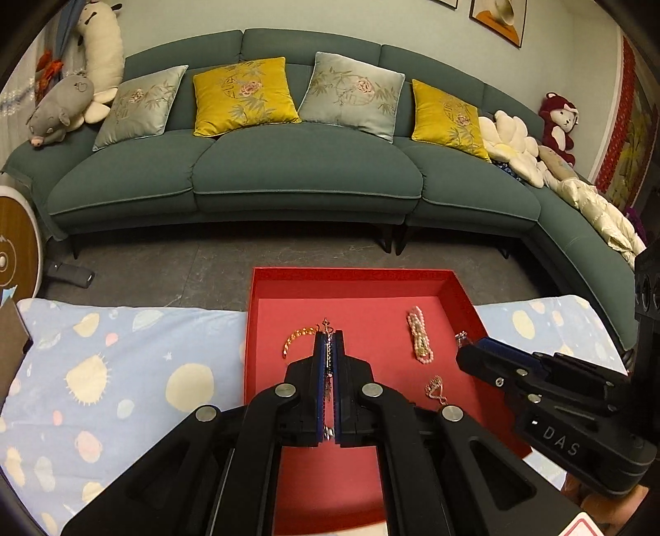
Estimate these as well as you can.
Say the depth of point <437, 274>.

30 cm

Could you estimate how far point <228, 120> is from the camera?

77 cm

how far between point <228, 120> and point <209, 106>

12 cm

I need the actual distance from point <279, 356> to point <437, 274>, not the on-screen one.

21 cm

